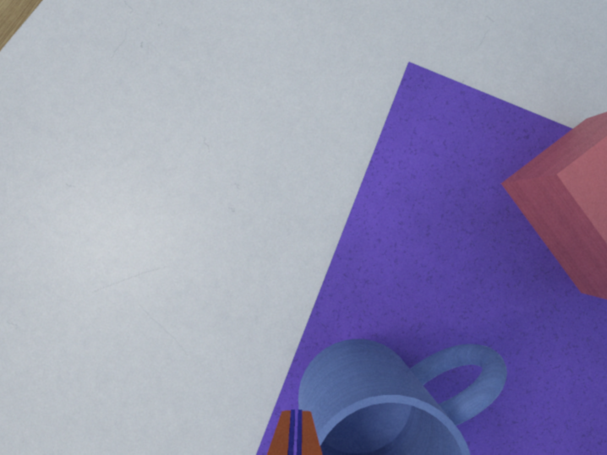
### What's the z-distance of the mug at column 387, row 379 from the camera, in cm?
17.8cm

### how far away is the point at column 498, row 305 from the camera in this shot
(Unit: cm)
24.0cm

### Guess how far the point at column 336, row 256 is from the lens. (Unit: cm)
23.6cm

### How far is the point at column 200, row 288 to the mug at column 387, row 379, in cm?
11.3cm

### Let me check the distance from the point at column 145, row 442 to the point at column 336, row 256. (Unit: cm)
14.9cm

